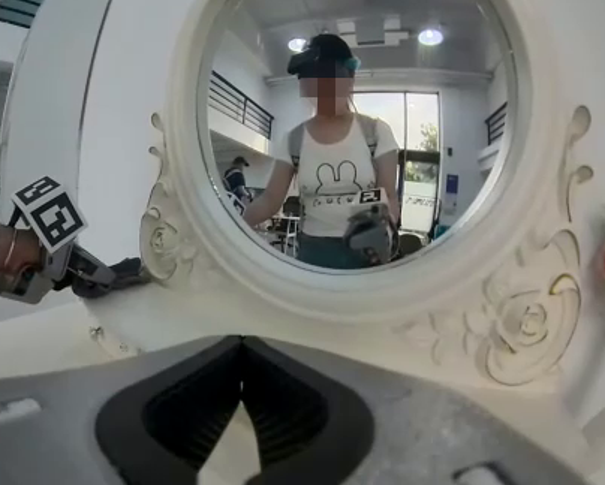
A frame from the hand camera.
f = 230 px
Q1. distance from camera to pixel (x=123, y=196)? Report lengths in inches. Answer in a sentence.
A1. The distance from the camera to pixel (x=123, y=196) is 16.6 inches.

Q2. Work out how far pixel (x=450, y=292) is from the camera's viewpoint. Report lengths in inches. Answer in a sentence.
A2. Along the camera's viewing axis, pixel (x=450, y=292) is 8.8 inches out.

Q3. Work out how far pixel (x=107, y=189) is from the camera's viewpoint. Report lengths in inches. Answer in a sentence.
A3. Relative to the camera, pixel (x=107, y=189) sits at a depth of 17.7 inches.

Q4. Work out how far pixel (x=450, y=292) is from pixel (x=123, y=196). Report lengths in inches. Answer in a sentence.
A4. Taking depth into account, pixel (x=450, y=292) and pixel (x=123, y=196) are 24.7 inches apart.

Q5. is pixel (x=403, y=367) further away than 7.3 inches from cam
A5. Yes

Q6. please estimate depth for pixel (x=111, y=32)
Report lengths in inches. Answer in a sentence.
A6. The camera sees pixel (x=111, y=32) at a depth of 15.1 inches.

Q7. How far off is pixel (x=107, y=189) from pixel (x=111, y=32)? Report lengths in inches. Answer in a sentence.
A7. Measured in 3D, the distance from pixel (x=111, y=32) to pixel (x=107, y=189) is 22.6 inches.

